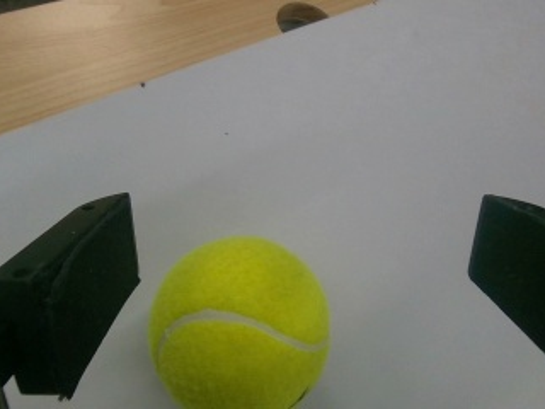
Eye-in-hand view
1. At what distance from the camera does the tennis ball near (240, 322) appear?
0.111 m.
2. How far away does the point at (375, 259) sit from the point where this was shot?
0.203 m.
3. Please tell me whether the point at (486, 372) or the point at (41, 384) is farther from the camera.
The point at (486, 372).
